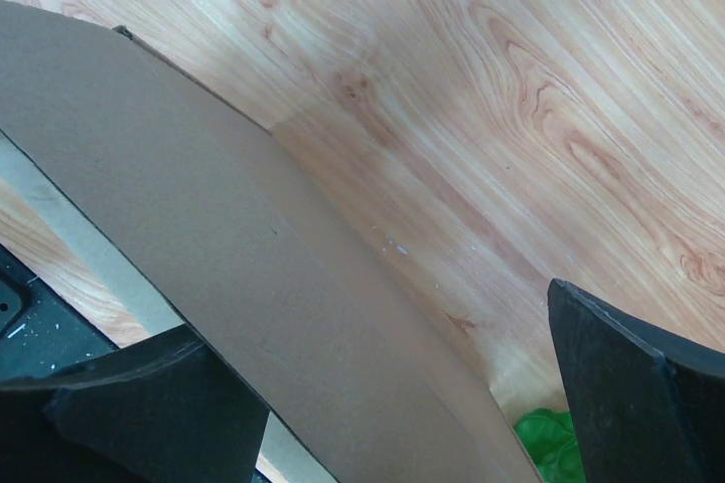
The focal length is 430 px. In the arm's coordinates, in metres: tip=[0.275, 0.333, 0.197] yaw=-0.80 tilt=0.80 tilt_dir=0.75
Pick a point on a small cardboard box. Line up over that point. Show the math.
Small cardboard box: pixel (91, 108)
Where the gripper would land: (410, 245)
Gap right in the picture ≈ -0.074 m
Gap up in the picture ≈ 0.054 m
Picture right, in the arm's axes = (cos(yaw), sin(yaw)) = (cos(-0.80), sin(-0.80)) = (0.697, -0.717)
Picture up, in the arm's axes = (-sin(yaw), cos(yaw)) = (0.717, 0.697)
Move = gap right * picture right + gap up * picture up = -0.074 * (0.697, -0.717) + 0.054 * (0.717, 0.697) = (-0.013, 0.091) m
New position = tip + move = (0.275, 0.333) + (-0.013, 0.091) = (0.262, 0.424) m
Distance to move = sqrt((-0.013)^2 + 0.091^2) = 0.092 m
Lined up before moving (within 0.02 m)? 0.092 >= 0.02, so no
